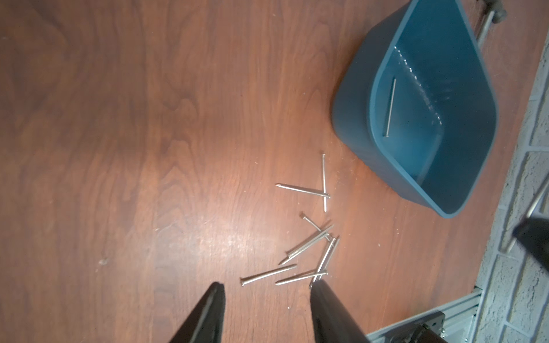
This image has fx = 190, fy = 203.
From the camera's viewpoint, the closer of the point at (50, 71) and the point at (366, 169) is the point at (50, 71).
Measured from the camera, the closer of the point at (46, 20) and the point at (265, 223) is the point at (46, 20).
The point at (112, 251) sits 16 centimeters from the camera.
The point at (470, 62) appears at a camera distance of 24 centimeters.
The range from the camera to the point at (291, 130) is 21 centimeters.
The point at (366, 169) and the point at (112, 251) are 30 centimeters apart.
